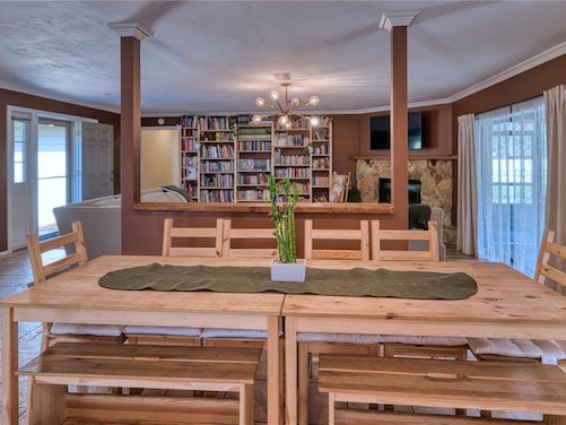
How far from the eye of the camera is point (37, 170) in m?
6.57

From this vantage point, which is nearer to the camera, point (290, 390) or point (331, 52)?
point (290, 390)

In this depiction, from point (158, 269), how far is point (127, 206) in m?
1.50

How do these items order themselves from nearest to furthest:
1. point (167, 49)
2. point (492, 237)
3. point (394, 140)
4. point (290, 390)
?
point (290, 390), point (394, 140), point (167, 49), point (492, 237)

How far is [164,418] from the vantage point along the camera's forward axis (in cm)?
187

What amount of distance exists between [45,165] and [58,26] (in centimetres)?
442

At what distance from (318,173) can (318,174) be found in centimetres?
2

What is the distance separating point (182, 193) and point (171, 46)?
10.2 ft

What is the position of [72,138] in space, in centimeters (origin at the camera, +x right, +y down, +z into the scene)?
(-343, -121, 731)

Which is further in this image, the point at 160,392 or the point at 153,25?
the point at 153,25

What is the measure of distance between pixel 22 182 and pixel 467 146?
617cm

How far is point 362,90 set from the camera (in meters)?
6.05

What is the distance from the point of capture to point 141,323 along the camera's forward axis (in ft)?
5.30

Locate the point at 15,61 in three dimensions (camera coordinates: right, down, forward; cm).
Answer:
(-271, -154, 458)

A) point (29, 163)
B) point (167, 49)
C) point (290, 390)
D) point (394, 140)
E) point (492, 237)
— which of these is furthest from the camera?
point (29, 163)

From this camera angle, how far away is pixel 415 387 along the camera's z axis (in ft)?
4.79

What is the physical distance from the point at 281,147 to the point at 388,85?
306 cm

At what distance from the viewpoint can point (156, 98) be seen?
22.4 feet

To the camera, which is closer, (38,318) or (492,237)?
(38,318)

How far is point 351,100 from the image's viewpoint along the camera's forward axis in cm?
688

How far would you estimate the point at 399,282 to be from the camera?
1830 millimetres

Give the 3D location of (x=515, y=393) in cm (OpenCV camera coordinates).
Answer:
(78, 61, 140)

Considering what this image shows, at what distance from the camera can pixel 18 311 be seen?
1.71 meters
